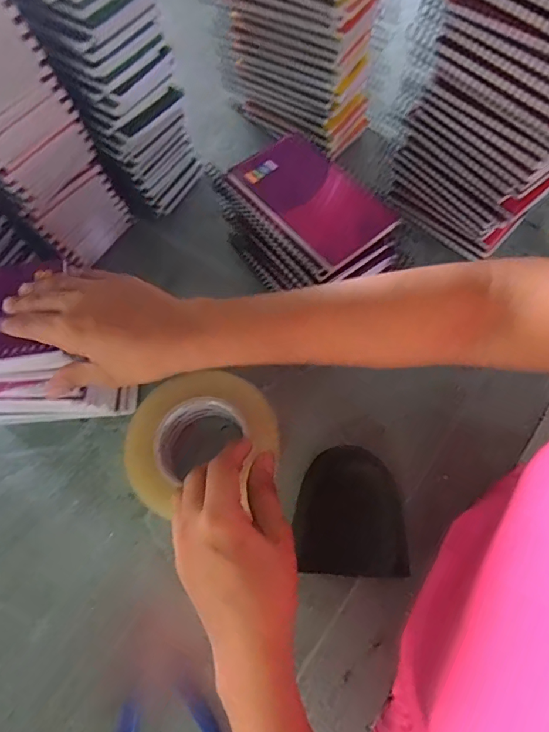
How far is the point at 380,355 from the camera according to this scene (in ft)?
1.003

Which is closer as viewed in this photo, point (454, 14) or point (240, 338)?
point (240, 338)

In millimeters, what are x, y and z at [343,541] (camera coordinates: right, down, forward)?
(57, 144, 385)

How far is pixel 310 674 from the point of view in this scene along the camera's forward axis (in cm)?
37.3

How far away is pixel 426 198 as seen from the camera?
503 millimetres

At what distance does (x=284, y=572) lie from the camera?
0.851 ft

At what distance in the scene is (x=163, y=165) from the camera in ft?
1.759

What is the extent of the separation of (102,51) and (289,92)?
226 millimetres

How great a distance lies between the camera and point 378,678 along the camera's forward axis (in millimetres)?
374

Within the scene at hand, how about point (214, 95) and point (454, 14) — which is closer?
point (454, 14)

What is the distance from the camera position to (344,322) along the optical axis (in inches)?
11.49

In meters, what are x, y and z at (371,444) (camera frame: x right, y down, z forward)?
(0.093, 0.074, 0.441)

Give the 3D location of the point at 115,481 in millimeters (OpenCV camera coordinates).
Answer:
(-148, 107, 439)

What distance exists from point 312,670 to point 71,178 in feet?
1.603

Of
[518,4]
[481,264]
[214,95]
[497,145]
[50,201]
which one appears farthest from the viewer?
[214,95]

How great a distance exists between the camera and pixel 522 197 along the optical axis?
0.418 meters

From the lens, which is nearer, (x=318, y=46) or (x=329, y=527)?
(x=329, y=527)

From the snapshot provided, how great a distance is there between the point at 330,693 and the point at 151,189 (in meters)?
0.521

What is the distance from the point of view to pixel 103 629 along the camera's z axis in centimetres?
39.6

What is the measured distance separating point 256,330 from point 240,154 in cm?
41.1

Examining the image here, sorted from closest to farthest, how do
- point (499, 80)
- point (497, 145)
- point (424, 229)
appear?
1. point (499, 80)
2. point (497, 145)
3. point (424, 229)

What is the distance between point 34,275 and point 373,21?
0.454m

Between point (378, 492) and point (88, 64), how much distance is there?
0.441m
